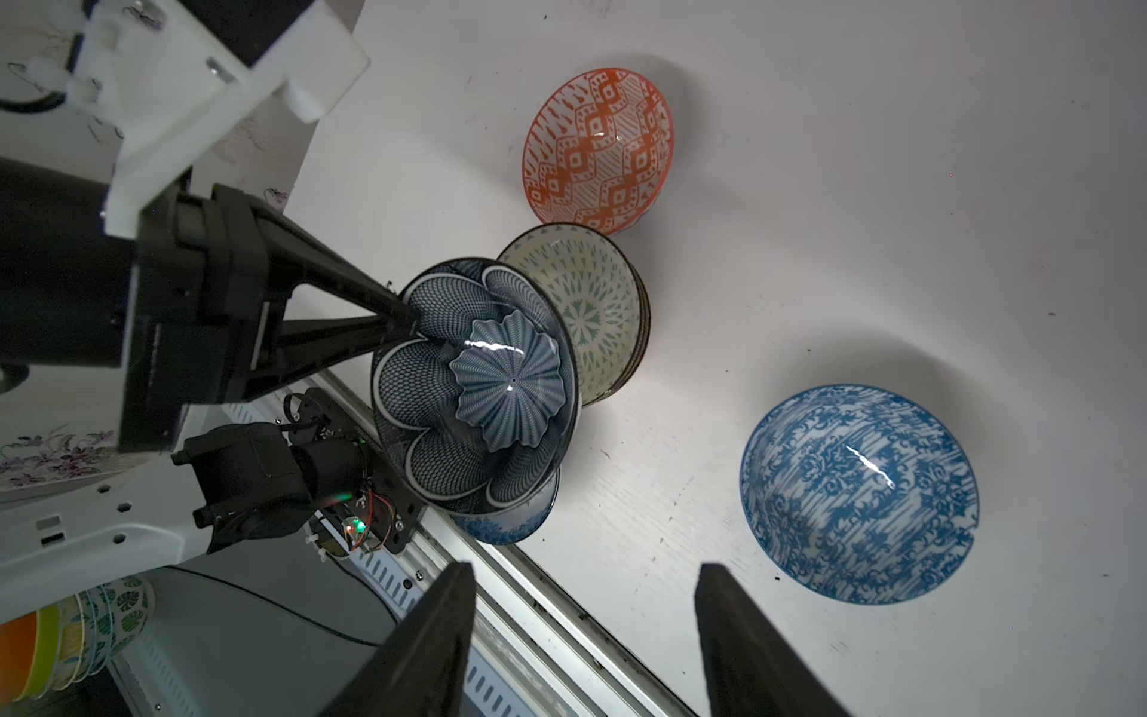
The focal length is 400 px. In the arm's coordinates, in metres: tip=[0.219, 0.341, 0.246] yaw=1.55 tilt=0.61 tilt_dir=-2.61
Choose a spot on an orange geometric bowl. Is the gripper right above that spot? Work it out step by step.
Orange geometric bowl: pixel (599, 140)
Where the gripper would land: (683, 440)
Offset right in the picture ≈ -0.064 m
Offset up in the picture ≈ 0.230 m
Picture right, in the arm's axes = (cos(yaw), sin(yaw)) = (cos(1.55), sin(1.55)) = (0.021, 1.000)
Picture up, in the arm's axes = (-sin(yaw), cos(yaw)) = (-1.000, 0.021)
Move = offset right × picture right + offset up × picture up = -0.064 × (0.021, 1.000) + 0.230 × (-1.000, 0.021) = (-0.231, -0.059) m
Goal = tip + move = (0.219, 0.341) + (-0.231, -0.059) = (-0.012, 0.282) m
Distance to move = √((-0.231)² + (-0.059)²) = 0.238 m
Lined up (within 0.02 m)? 0.238 ≥ 0.02, so no
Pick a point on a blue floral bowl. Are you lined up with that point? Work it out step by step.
Blue floral bowl: pixel (475, 386)
Where the gripper would land: (683, 440)
Offset right in the picture ≈ -0.104 m
Offset up in the picture ≈ 0.040 m
Picture right, in the arm's axes = (cos(yaw), sin(yaw)) = (cos(1.55), sin(1.55)) = (0.021, 1.000)
Picture up, in the arm's axes = (-sin(yaw), cos(yaw)) = (-1.000, 0.021)
Move = offset right × picture right + offset up × picture up = -0.104 × (0.021, 1.000) + 0.040 × (-1.000, 0.021) = (-0.042, -0.103) m
Goal = tip + move = (0.219, 0.341) + (-0.042, -0.103) = (0.177, 0.238) m
Distance to move = √((-0.042)² + (-0.103)²) = 0.111 m
Lined up (within 0.02 m)? 0.111 ≥ 0.02, so no
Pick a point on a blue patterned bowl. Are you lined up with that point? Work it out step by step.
Blue patterned bowl: pixel (858, 481)
Where the gripper would land: (683, 440)
Offset right in the picture ≈ 0.114 m
Offset up in the picture ≈ -0.019 m
Picture right, in the arm's axes = (cos(yaw), sin(yaw)) = (cos(1.55), sin(1.55)) = (0.021, 1.000)
Picture up, in the arm's axes = (-sin(yaw), cos(yaw)) = (-1.000, 0.021)
Move = offset right × picture right + offset up × picture up = 0.114 × (0.021, 1.000) + (-0.019) × (-1.000, 0.021) = (0.021, 0.114) m
Goal = tip + move = (0.219, 0.341) + (0.021, 0.114) = (0.240, 0.455) m
Distance to move = √(0.021² + 0.114²) = 0.116 m
Lined up (within 0.02 m)? 0.116 ≥ 0.02, so no
